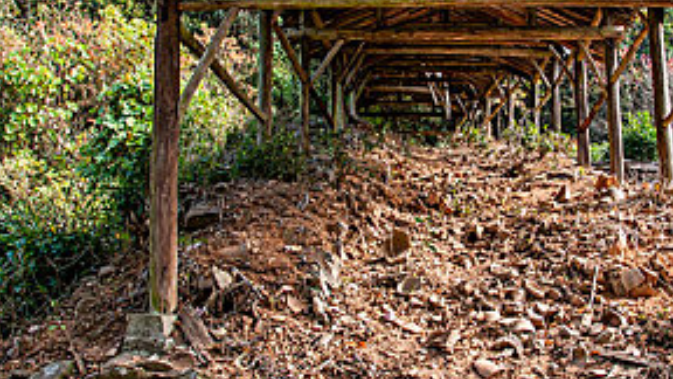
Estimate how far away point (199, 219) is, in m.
6.875
